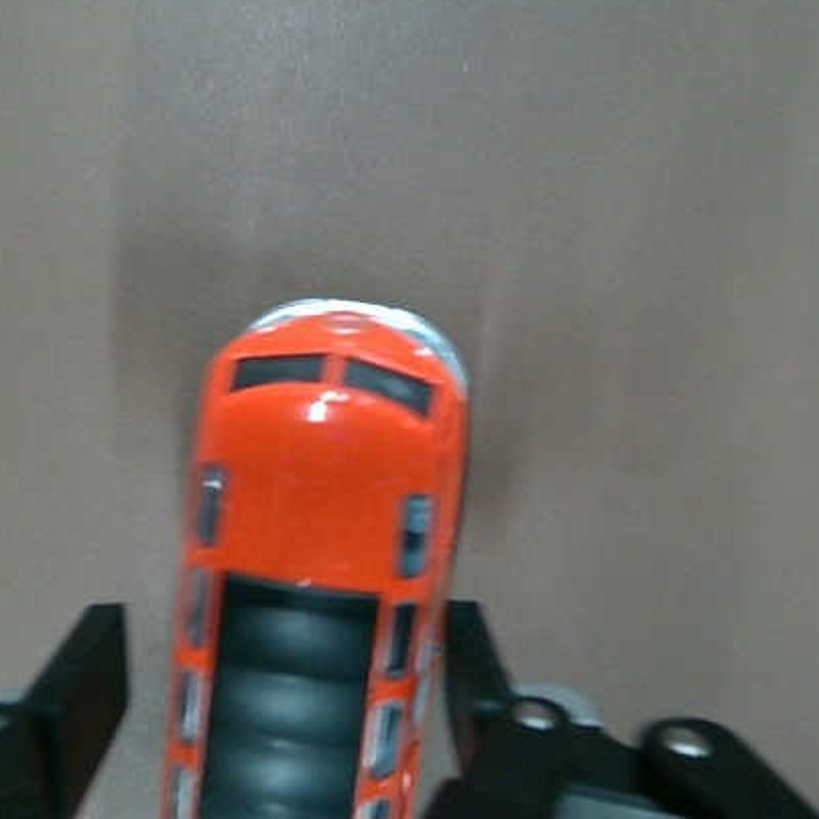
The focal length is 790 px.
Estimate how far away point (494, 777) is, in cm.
9.4
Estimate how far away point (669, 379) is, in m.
0.17
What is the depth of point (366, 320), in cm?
15.2
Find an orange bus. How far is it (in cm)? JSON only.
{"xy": [324, 492], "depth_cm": 13.0}
